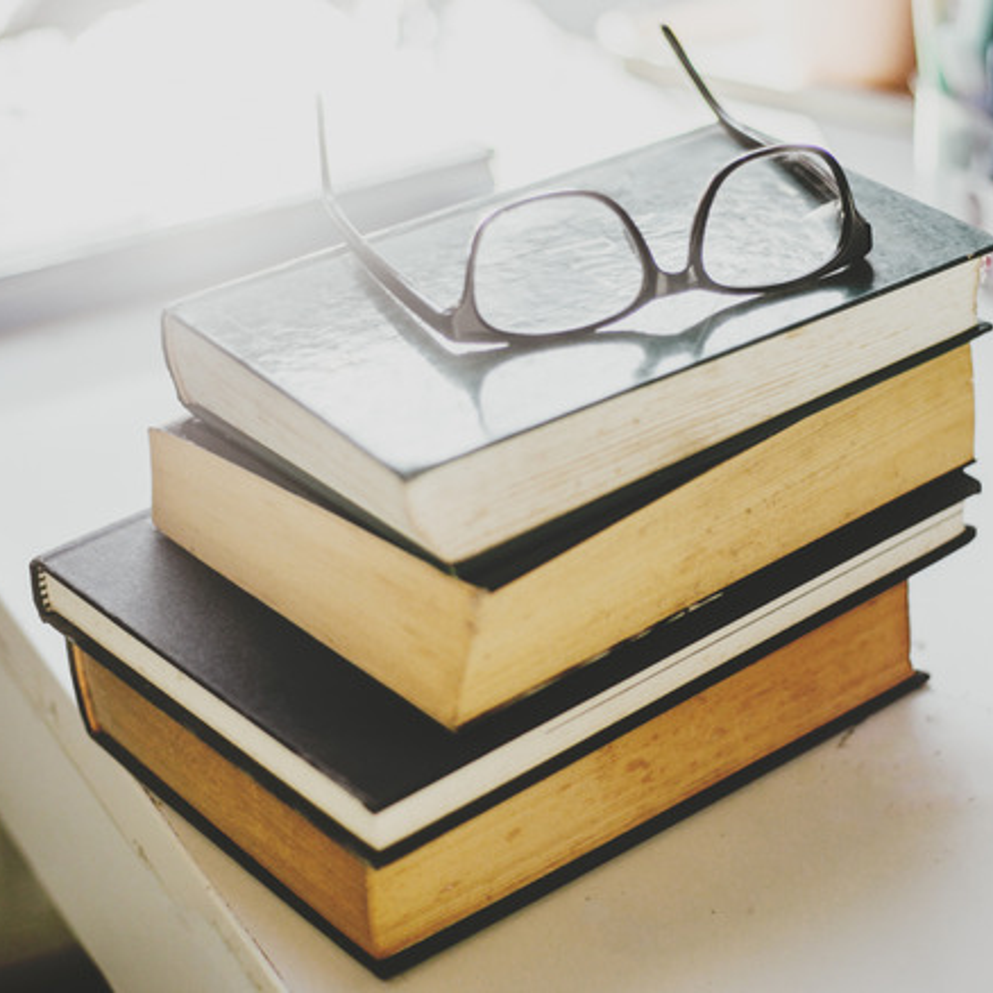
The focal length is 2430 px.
(1) Along whichever side is longest, how long is the middle book at [572, 556] (meters)?
Solution: 0.213 metres
(2) Let me check the distance from the bottom book at [524, 815] to the top book at [552, 397]. Measure in meters.
Solution: 0.120 metres
(3) What does the dark book cover at [366, 710] measure lengthwise (meters)?
Solution: 0.256 metres
